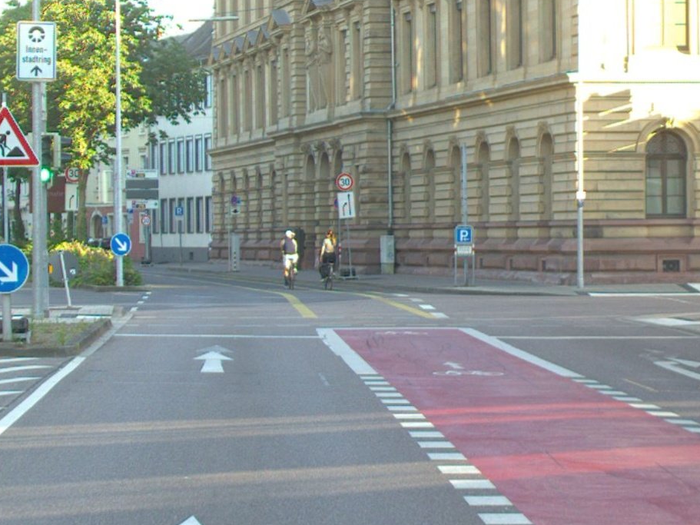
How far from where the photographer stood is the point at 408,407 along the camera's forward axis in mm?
22104

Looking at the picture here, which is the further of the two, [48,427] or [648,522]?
[48,427]

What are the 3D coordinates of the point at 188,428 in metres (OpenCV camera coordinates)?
(-1.19, 1.22, 19.36)

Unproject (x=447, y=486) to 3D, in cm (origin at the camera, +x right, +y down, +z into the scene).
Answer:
(57, 130, 1540)

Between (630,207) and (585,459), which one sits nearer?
(585,459)

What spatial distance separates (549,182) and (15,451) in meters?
61.0

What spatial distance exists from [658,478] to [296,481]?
7.32 ft

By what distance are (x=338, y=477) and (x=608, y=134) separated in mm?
56886

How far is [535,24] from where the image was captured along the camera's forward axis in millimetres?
79367

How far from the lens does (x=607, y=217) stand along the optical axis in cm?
7154

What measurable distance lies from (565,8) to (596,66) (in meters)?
4.40

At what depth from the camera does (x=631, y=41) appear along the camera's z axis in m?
72.6

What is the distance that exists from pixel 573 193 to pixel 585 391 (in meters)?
52.1

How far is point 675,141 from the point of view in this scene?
240 feet

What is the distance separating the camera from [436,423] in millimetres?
20203

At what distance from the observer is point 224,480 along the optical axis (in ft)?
51.1

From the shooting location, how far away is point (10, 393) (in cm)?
2288

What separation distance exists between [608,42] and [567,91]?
356cm

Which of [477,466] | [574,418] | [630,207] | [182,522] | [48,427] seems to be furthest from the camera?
[630,207]

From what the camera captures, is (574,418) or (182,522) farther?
(574,418)

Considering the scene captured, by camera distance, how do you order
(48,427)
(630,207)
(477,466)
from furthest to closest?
(630,207) > (48,427) > (477,466)

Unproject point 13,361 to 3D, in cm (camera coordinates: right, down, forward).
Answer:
(-359, 105, 2801)

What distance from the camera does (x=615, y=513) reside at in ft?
45.9
